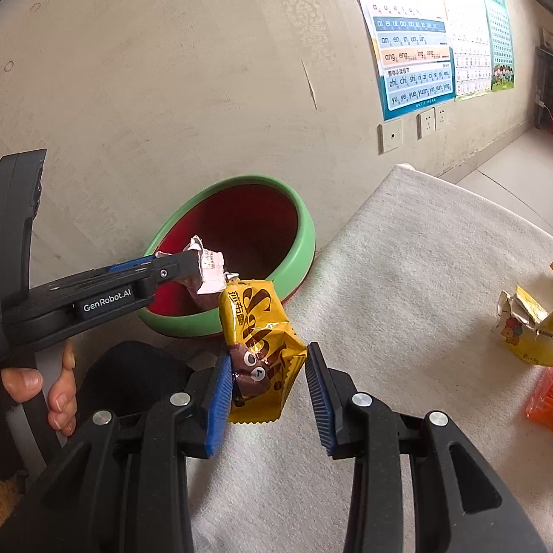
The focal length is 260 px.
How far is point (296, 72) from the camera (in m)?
0.364
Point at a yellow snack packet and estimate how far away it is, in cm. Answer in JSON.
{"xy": [267, 352], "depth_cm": 11.0}
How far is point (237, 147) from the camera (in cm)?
43.3
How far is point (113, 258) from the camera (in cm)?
46.5
